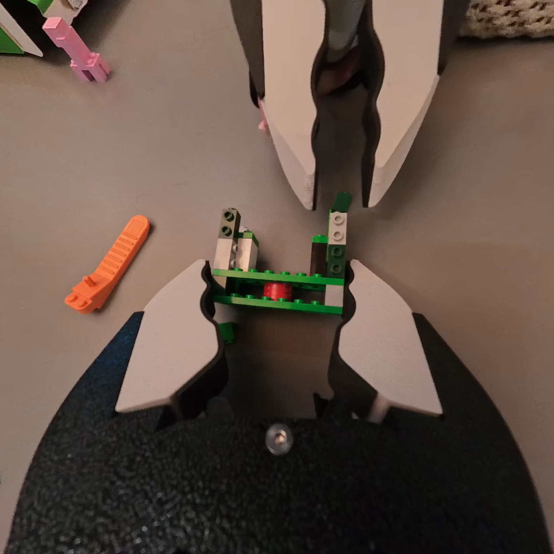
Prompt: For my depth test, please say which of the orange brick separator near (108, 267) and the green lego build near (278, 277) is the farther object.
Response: the orange brick separator

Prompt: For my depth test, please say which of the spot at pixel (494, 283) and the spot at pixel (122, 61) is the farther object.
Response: the spot at pixel (122, 61)

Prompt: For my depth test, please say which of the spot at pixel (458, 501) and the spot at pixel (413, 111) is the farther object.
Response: the spot at pixel (413, 111)

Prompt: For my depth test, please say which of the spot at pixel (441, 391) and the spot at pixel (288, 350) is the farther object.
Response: the spot at pixel (288, 350)

